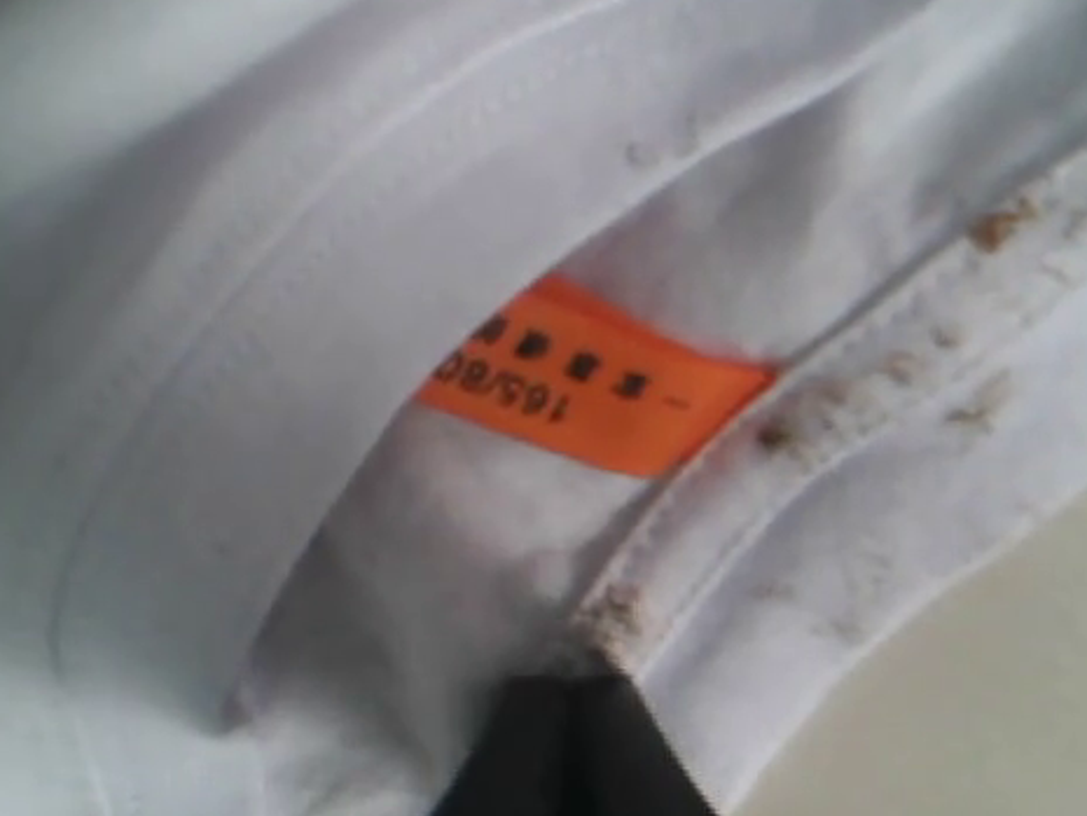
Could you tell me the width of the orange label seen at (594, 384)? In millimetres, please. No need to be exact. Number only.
15

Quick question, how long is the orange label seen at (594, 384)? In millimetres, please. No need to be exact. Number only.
24

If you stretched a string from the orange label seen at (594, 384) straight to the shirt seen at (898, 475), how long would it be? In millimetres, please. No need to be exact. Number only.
29

